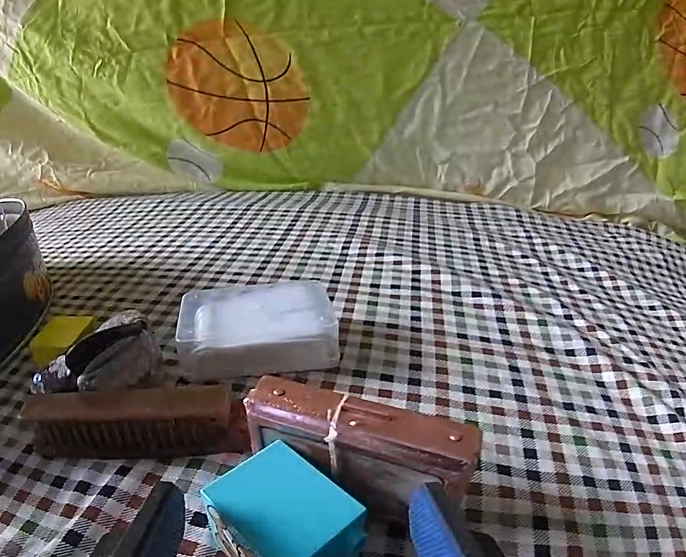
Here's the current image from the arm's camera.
the spot at <582, 169> depth value: 45.9 cm
est. distance the spot at <267, 393> to the spot at <537, 505>: 11.1 cm
the spot at <537, 505> observed depth: 14.5 cm
estimated 3D distance, the spot at <292, 133> to the spot at <287, 401>: 39.3 cm
farther object (the spot at <267, 393> | the spot at <618, 296>): the spot at <618, 296>
distance camera to the spot at <292, 133>: 47.2 cm
